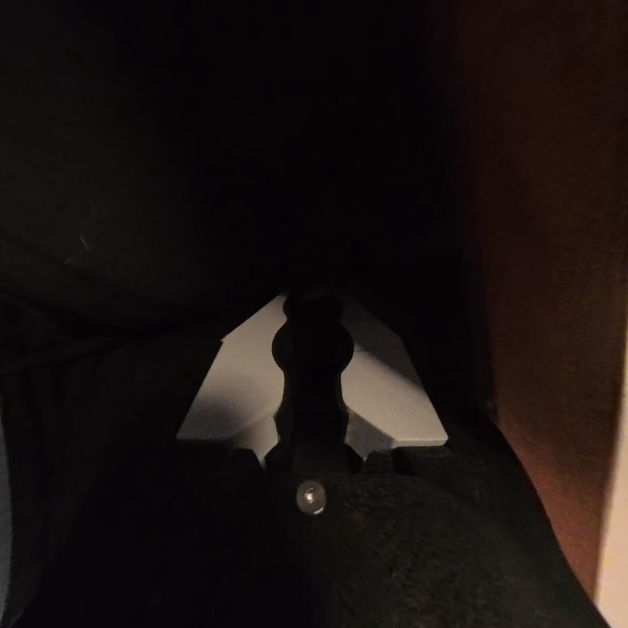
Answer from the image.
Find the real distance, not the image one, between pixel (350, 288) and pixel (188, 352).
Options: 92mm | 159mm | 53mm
92mm
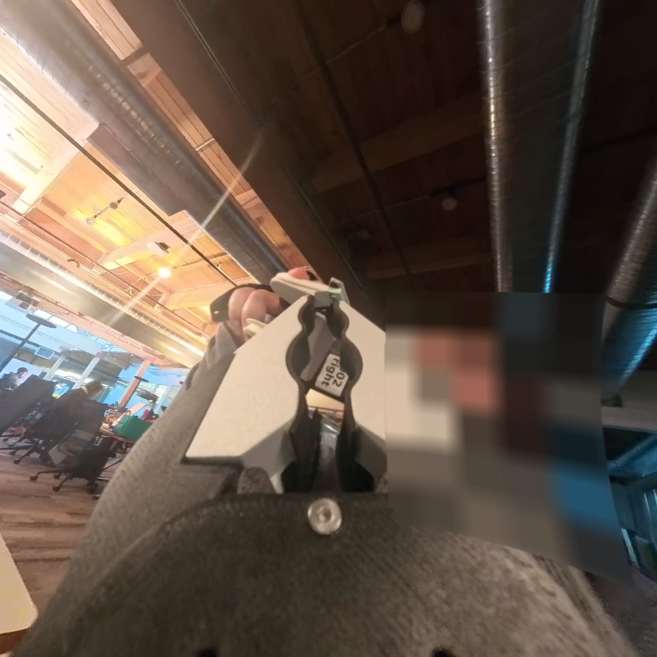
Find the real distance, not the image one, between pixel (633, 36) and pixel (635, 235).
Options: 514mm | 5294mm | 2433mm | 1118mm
1118mm
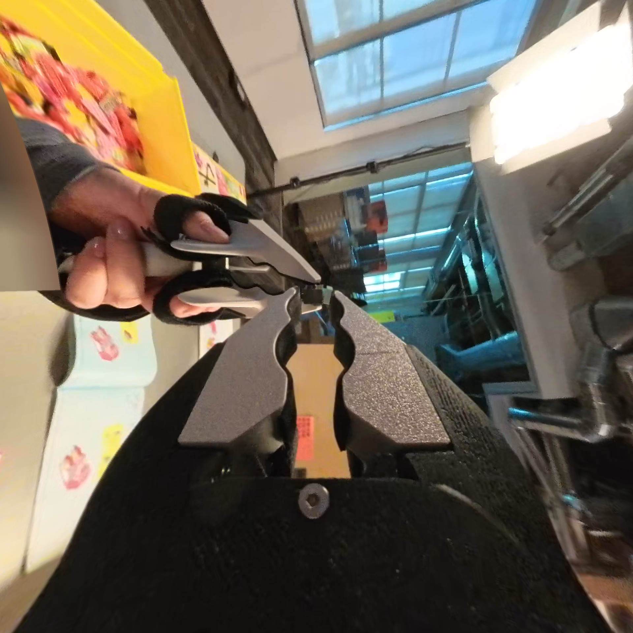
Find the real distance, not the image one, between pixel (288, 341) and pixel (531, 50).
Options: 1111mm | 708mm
1111mm
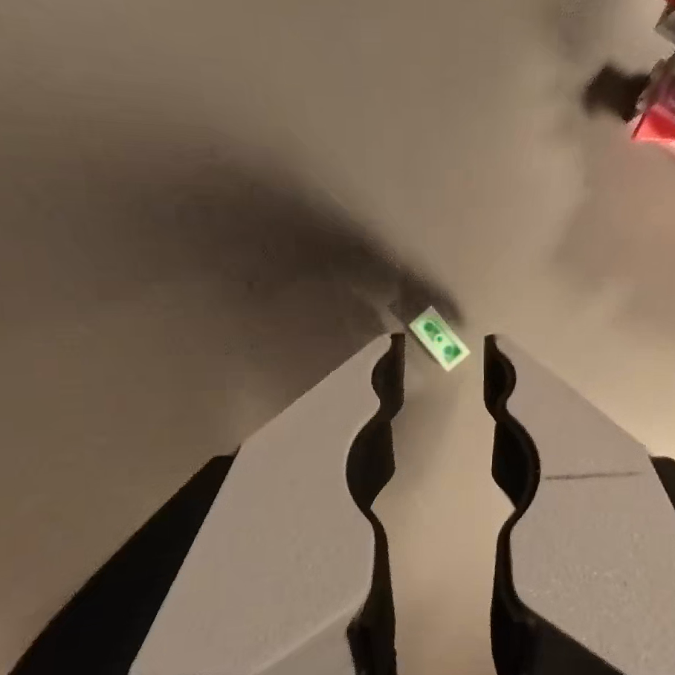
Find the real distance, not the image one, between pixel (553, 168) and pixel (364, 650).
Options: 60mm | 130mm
130mm
